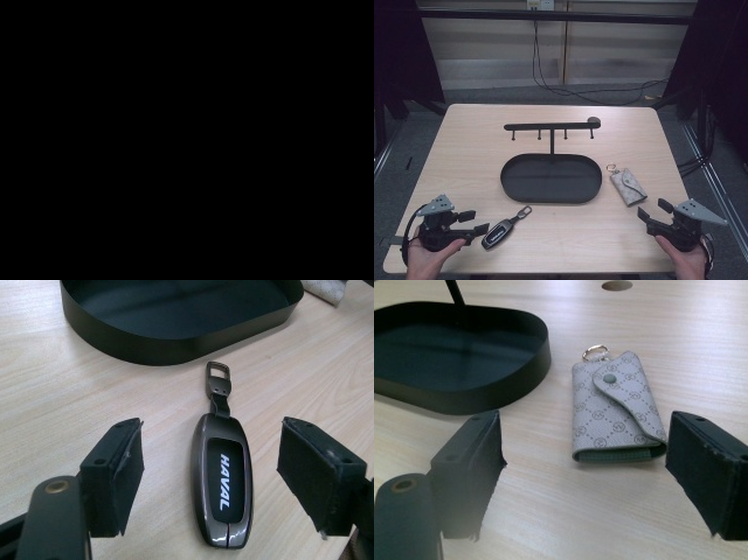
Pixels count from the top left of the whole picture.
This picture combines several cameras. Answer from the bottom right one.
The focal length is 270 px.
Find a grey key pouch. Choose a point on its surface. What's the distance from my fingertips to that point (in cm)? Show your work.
Where the fingertips would meet: at (581, 426), depth: about 11.2 cm
Grey key pouch: at (617, 408), depth: about 19.9 cm
Forward = object depth - fingertip depth = 19.9 - 11.2 = 8.7 cm
Right of the fingertips: about 3.3 cm
Down from the fingertips: about -0.9 cm
Distance = sqrt(forward^2 + right^2 + down^2) = sqrt(8.7^2 + 3.3^2 + (-0.9)^2) = 9.3 cm
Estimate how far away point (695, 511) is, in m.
0.16
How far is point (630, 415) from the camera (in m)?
0.19
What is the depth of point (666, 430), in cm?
20.9
